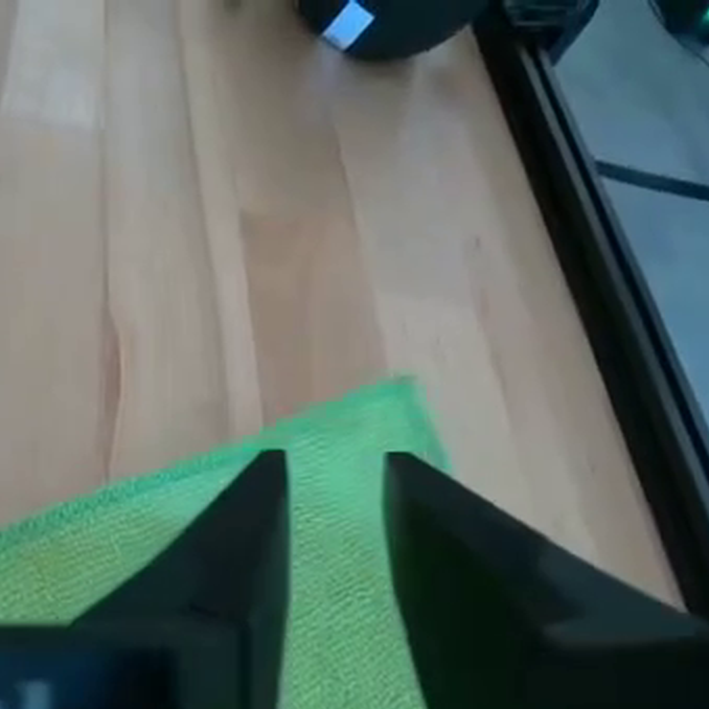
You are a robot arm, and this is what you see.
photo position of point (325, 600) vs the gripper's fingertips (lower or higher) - lower
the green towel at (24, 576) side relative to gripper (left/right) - left
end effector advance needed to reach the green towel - 1.3 inches
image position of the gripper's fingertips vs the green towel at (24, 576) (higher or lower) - higher
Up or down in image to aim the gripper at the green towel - down
